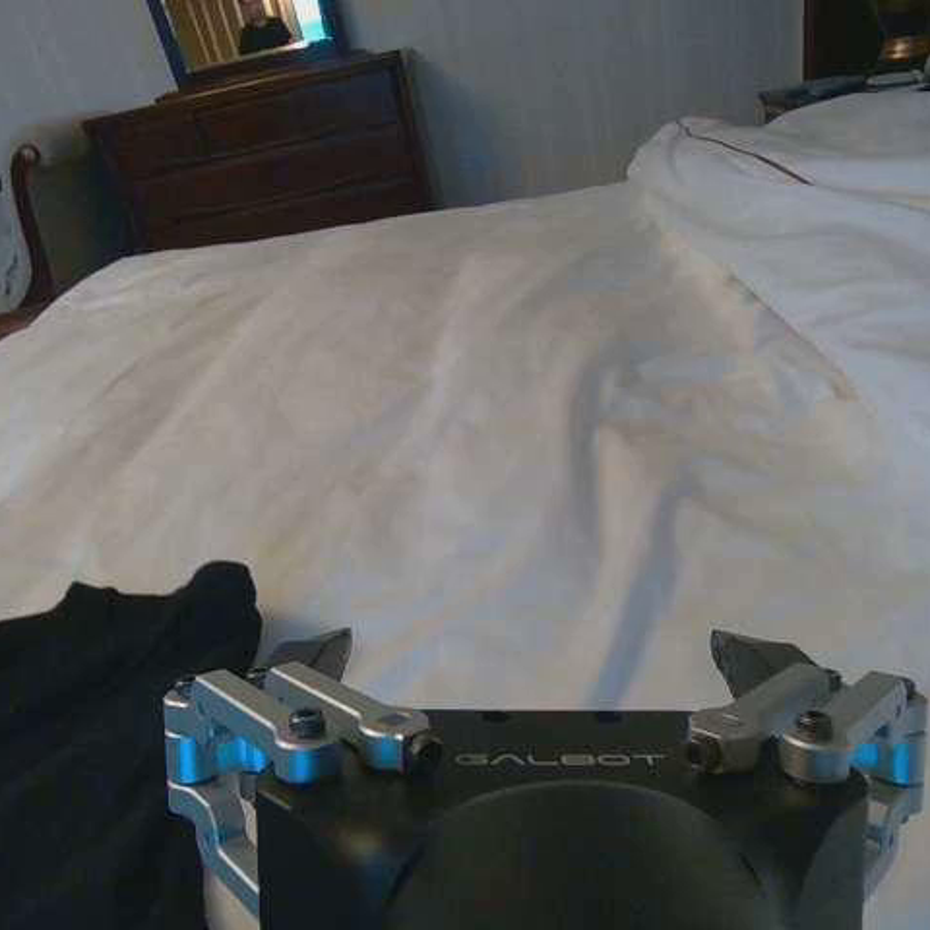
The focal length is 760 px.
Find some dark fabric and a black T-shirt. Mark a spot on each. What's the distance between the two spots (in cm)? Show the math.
Dark fabric: pixel (30, 818), depth ≈ 35.5 cm
Black T-shirt: pixel (262, 37), depth ≈ 293.5 cm
Gap in the image plane ≈ 198.2 cm
Depth gap = 293.5 - 35.5 = 258.0 cm
Straight-line distance = sqrt(gap in the image plane^2 + depth gap^2) = sqrt(198.2^2 + 258.0^2) = 325.3 cm
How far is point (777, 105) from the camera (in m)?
1.857
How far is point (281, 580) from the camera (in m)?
0.495
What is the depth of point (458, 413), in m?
0.629
